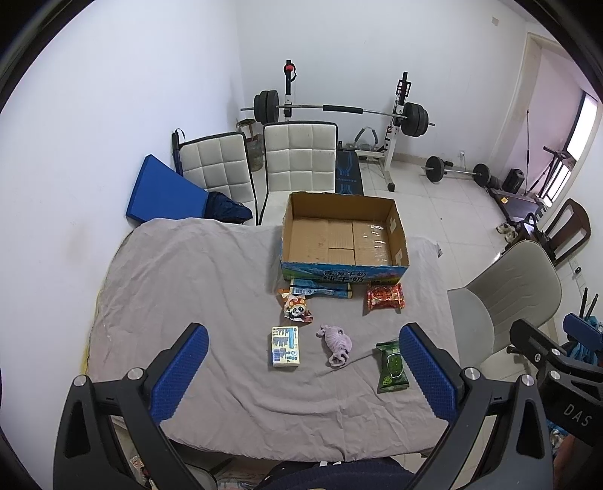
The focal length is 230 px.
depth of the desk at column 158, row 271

About 64 centimeters.

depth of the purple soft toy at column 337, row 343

About 50 centimeters.

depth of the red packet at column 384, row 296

About 58 centimeters.

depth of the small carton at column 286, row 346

About 50 centimeters.

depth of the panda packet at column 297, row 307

About 56 centimeters.

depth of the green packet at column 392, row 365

About 47 centimeters.

